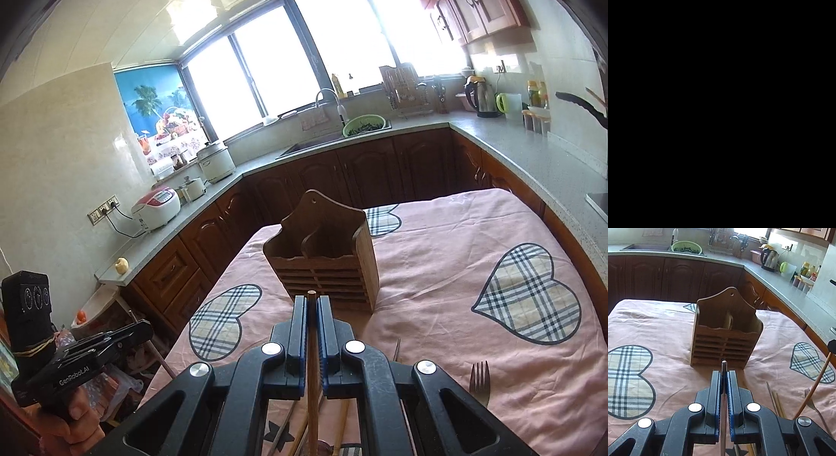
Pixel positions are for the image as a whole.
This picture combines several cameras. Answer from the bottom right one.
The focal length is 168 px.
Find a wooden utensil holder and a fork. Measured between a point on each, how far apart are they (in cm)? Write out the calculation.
Wooden utensil holder: pixel (726, 330), depth ≈ 37.2 cm
Fork: pixel (812, 405), depth ≈ 39.9 cm
Gap in the image plane ≈ 32.6 cm
Depth gap = 39.9 − 37.2 = 2.7 cm
Distance = √(gap in the image plane² + depth gap²) = √(32.6² + 2.7²) = 32.7 cm
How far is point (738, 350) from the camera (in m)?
0.419
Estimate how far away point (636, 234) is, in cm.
146.0
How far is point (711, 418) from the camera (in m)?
0.077
